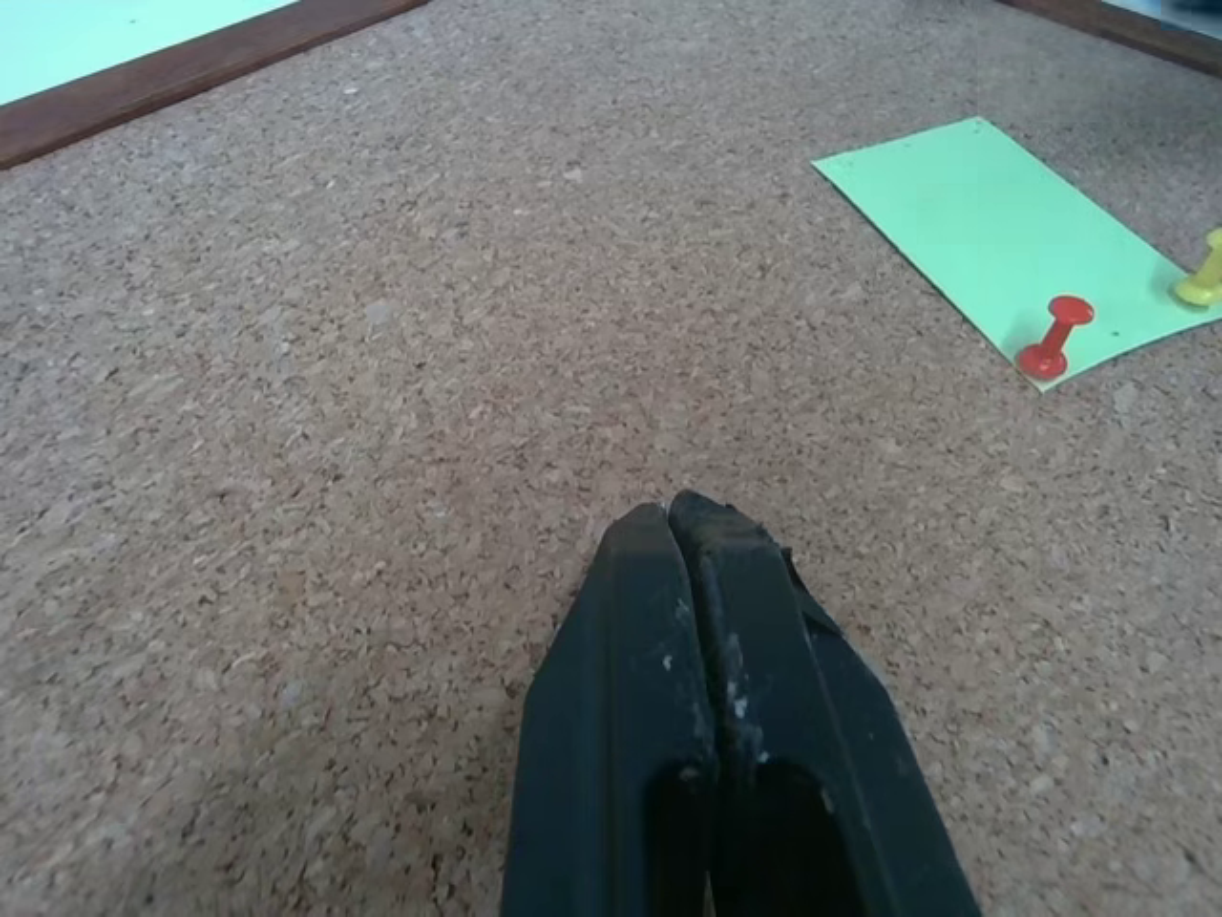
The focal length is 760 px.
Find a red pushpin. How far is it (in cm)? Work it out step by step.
Position in the image: (1053, 337)
Opposite edges: (1032, 377), (1081, 299)
Size in the image = sqrt((1081 - 1032)^2 + (377 - 299)^2) = 92 px
Physical size ≈ 1.4 cm
Distance from the camera = focal length * physical size / size in the image = 760 * 1.4 / 92 = 11.6 cm
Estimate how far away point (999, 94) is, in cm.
18.8
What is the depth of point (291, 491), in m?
0.107
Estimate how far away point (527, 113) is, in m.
0.167
